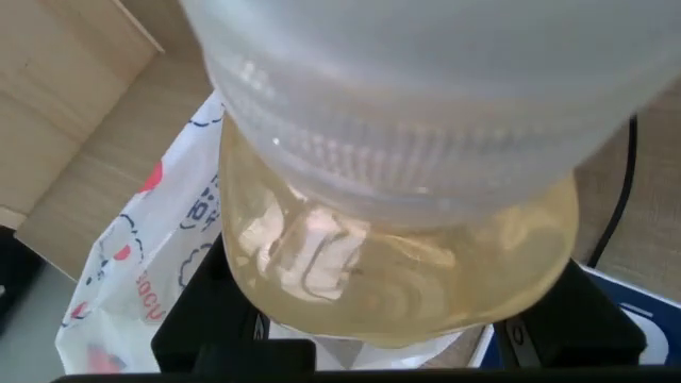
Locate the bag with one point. [149, 265]
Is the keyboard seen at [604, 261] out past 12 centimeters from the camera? I can't spot any keyboard.
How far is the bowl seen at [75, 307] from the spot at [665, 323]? There isn't a bowl in this view.
